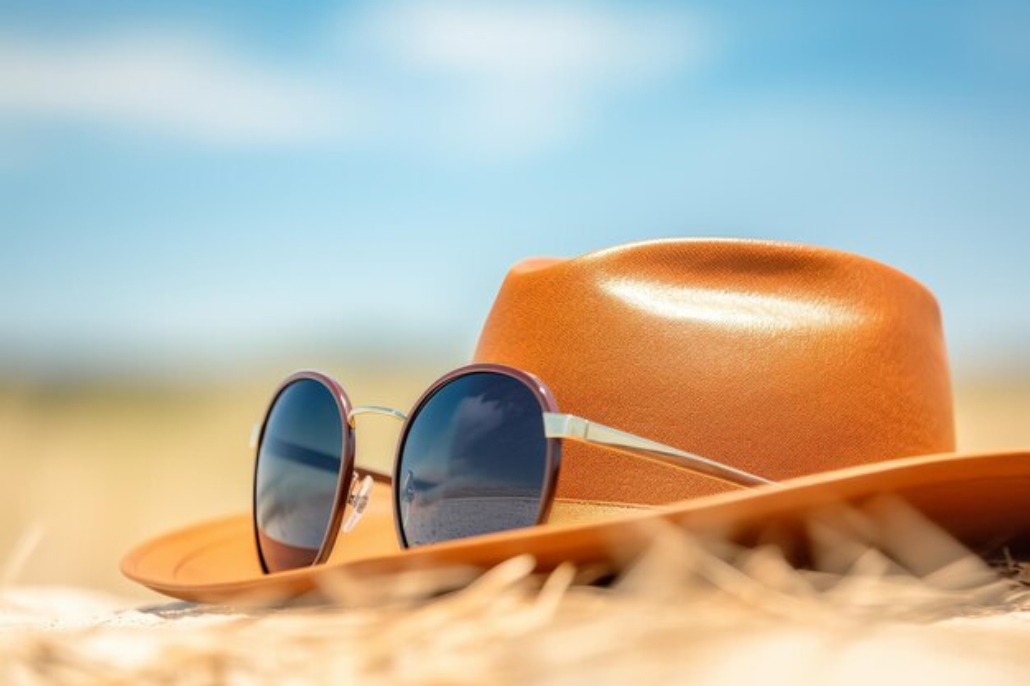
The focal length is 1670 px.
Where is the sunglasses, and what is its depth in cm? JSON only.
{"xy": [435, 463], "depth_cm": 60.2}
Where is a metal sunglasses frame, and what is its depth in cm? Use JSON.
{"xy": [553, 453], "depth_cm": 56.4}
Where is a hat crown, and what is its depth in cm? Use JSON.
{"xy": [729, 357], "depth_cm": 60.0}
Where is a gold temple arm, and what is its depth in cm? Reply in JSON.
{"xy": [642, 446], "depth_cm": 56.2}
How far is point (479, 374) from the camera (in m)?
0.595
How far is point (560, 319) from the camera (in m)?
0.630
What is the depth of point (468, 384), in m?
0.599
